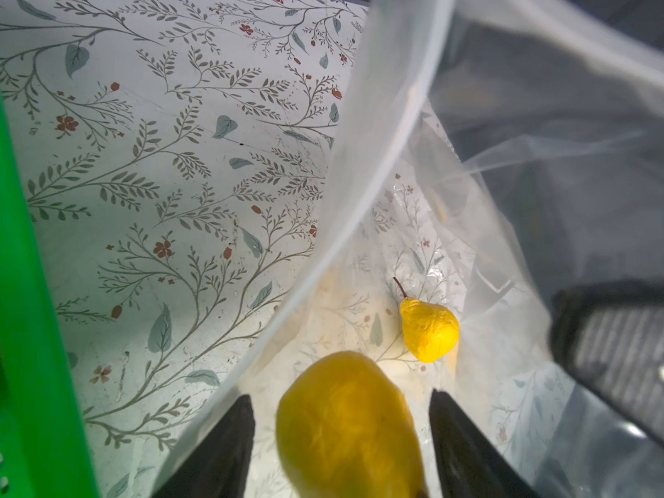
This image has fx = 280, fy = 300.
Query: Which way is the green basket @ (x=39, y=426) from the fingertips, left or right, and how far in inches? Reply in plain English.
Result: Compared with the fingertips, the green basket sits off to the side by 4.3 inches to the left.
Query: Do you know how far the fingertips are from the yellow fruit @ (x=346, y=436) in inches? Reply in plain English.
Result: The distance separating the yellow fruit @ (x=346, y=436) from the fingertips is 0.6 inches.
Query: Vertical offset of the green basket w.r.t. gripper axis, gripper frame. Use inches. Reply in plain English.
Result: Viewed through the wrist-mounted camera, the green basket is displaced vertically from the gripper's boresight by 0.4 inches down.
